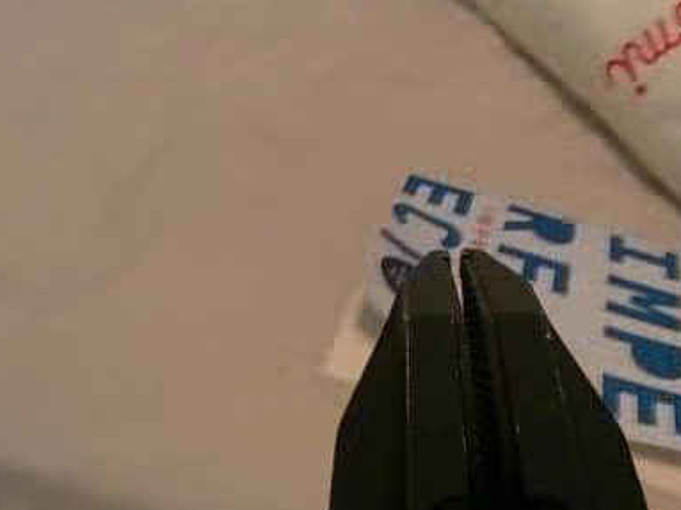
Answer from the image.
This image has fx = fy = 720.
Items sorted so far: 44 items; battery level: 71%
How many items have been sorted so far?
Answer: So far, 44 items have been sorted.
does the camera sit more than 5 inches from the point at column 425, row 438
Answer: No.
What's the range from the camera to the point near column 589, row 338? Roughly is fine.
Answer: 14 inches.
camera to the point at column 539, row 29 distance pls
Roughly is fine.
Answer: 18 inches.
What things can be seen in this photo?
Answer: A dark gripper, a white item with blue letters, a pale item with red writing, and a plain surface
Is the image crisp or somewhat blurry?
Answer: Somewhat blurry
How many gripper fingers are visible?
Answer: Two
